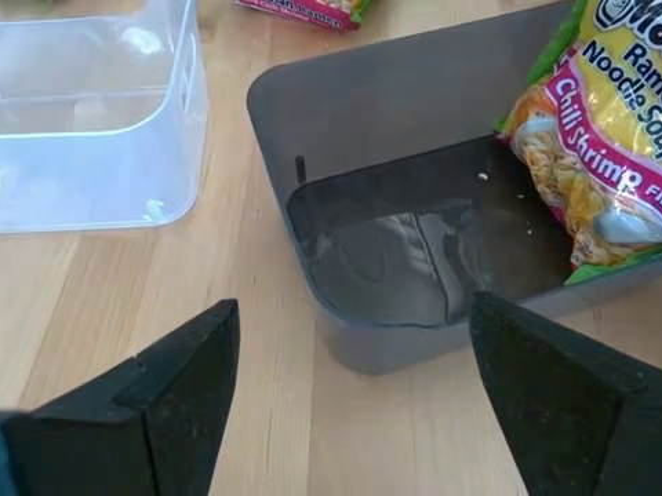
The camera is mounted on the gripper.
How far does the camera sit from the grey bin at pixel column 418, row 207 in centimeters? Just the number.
26.7

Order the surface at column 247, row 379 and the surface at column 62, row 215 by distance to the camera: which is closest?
surface at column 247, row 379

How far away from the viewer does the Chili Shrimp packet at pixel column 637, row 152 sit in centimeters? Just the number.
19.6

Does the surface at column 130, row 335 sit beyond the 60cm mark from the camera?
No.

